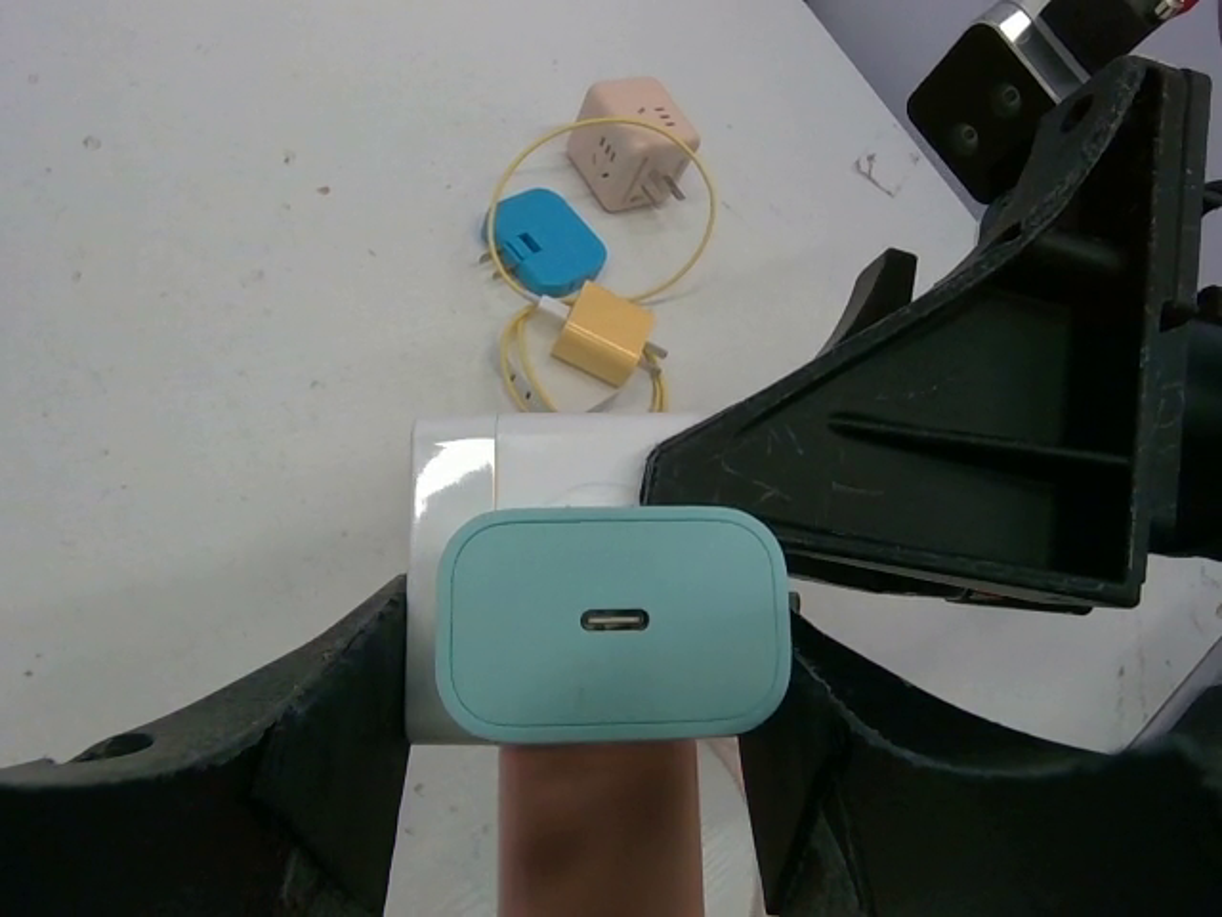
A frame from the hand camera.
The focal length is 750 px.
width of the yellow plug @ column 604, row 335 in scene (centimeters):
4.2
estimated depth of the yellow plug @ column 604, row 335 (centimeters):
37.7
